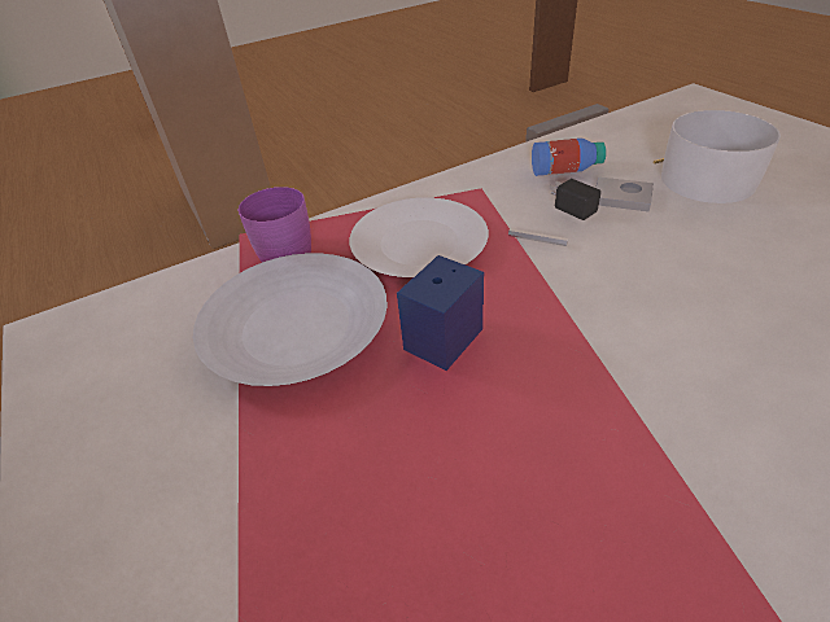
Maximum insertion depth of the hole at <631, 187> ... 0.006 m
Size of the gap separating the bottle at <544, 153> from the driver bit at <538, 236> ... 0.137 m
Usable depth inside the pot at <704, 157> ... 0.066 m
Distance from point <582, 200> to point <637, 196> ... 0.087 m
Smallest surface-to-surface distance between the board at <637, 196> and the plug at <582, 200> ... 0.010 m
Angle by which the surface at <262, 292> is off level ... 25 degrees
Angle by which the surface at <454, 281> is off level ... 0 degrees
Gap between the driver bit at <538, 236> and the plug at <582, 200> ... 0.054 m
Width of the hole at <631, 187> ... 0.027 m
